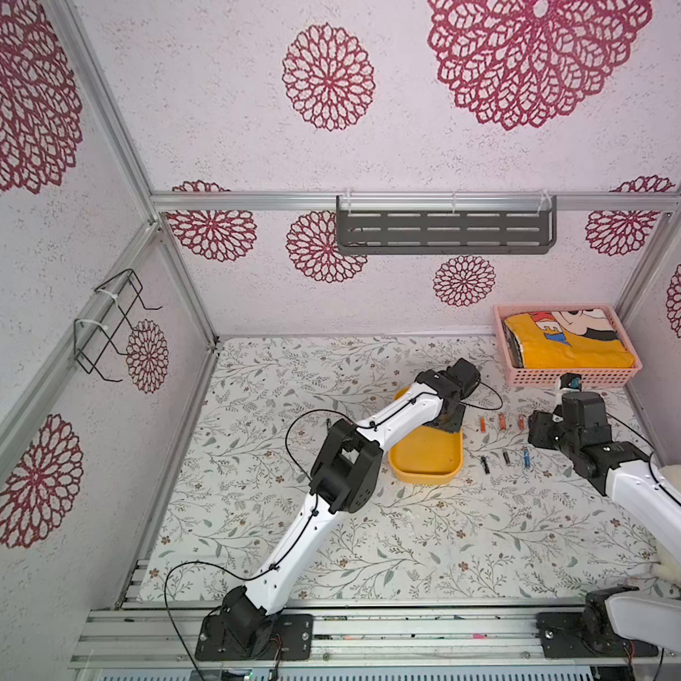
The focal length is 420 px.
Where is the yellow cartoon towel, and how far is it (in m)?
(570, 339), 1.132 m
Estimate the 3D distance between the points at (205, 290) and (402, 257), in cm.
54.6
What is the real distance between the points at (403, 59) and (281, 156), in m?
0.304
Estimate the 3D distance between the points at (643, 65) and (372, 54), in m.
0.497
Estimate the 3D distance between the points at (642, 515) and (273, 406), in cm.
83.6
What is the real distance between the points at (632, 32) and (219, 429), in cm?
116.0
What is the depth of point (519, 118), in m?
0.843
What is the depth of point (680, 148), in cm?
89.1
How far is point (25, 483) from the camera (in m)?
0.649
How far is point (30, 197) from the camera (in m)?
0.658
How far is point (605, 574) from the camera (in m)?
0.828
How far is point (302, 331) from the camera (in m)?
1.268
